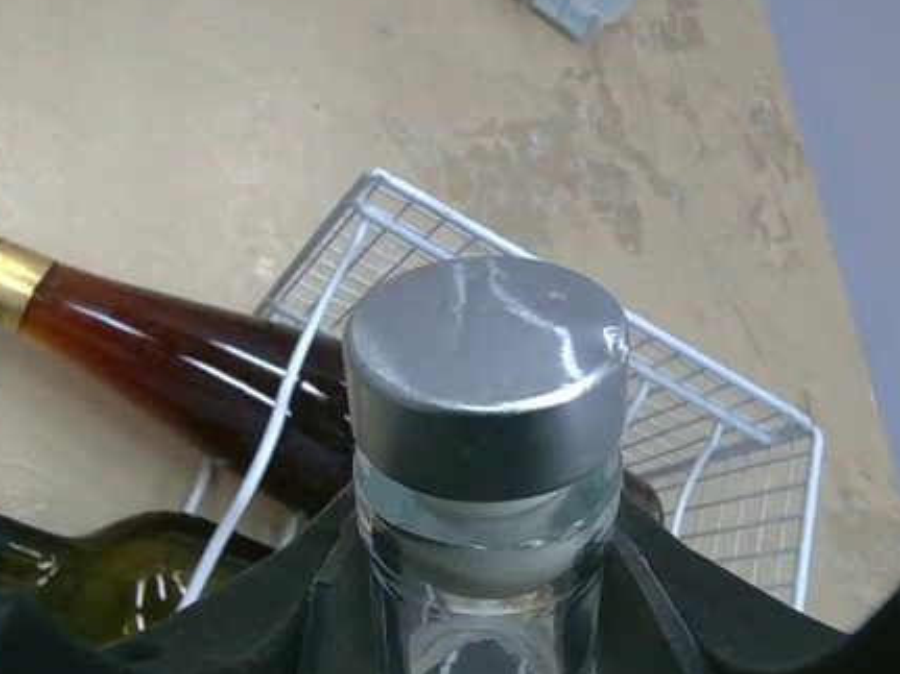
the silver cap range from camera (millimetres): 101
the silver cap grip opening (millimetres): 30
3D distance between the green bottle at (x=107, y=579) and the rack at (x=723, y=445) (millimetres): 242
the rack range from camera (millimetres): 385
the green bottle observed depth (millimetres): 289
